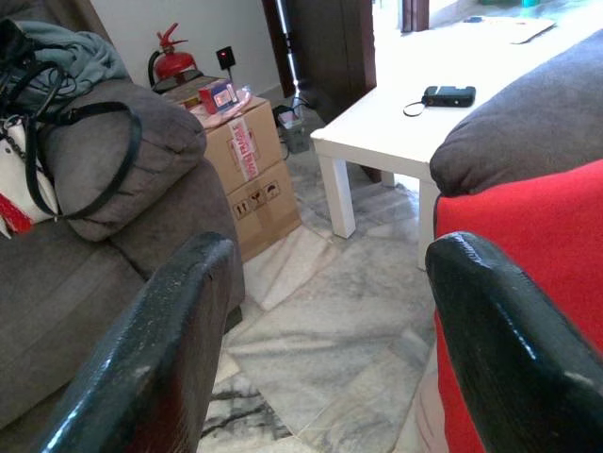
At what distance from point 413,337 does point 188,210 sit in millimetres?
569

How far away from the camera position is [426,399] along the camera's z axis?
70.2 centimetres

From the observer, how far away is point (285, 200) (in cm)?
114.0

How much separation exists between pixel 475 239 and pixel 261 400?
33.28 inches

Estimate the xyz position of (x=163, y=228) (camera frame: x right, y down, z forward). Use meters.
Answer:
(-0.258, 0.007, 0.711)

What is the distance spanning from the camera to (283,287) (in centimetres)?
105.0

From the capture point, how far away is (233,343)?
95.0 cm

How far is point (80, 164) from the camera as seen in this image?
0.622m

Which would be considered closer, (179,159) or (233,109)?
(179,159)

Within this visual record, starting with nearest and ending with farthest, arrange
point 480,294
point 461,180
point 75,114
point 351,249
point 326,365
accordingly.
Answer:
point 480,294
point 461,180
point 75,114
point 326,365
point 351,249

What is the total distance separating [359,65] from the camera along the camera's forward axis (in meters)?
1.076

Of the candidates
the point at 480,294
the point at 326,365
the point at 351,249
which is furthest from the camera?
the point at 351,249

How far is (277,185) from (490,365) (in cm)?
105.0

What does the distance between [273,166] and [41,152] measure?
1.783 feet

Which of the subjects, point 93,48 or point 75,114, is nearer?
point 75,114

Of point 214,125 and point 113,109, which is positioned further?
point 214,125

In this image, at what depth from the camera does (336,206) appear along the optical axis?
3.494 ft

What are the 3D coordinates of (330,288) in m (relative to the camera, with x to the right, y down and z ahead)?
(0.077, 0.169, 1.016)

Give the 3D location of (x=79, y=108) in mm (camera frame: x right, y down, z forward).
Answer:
(-424, -224, 726)

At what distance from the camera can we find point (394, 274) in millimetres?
1009

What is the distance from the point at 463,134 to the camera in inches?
17.50

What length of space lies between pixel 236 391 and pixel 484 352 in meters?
0.884

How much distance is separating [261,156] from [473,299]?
38.96 inches
